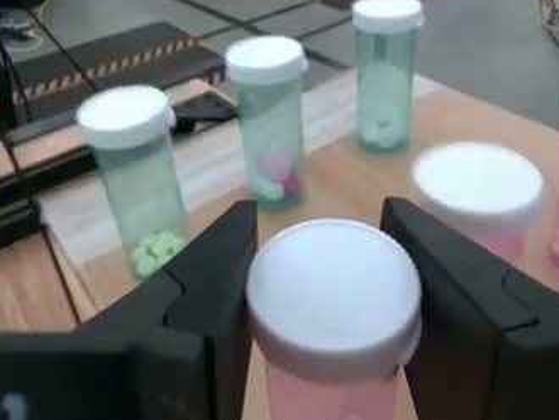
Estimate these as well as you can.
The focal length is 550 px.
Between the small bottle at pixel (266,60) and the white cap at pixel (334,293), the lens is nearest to the white cap.
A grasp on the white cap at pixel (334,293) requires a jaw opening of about 0.024 m.
